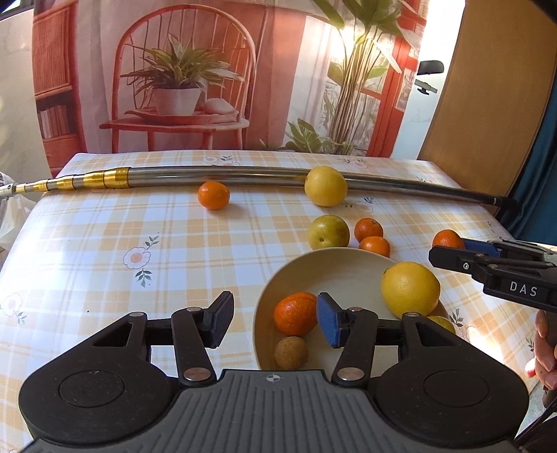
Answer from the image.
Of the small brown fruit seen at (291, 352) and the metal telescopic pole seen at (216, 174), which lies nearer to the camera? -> small brown fruit
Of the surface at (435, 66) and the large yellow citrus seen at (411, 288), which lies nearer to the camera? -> large yellow citrus seen at (411, 288)
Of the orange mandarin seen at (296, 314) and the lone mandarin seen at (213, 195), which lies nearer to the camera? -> orange mandarin
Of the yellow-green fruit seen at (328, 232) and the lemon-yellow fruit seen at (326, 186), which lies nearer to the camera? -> yellow-green fruit
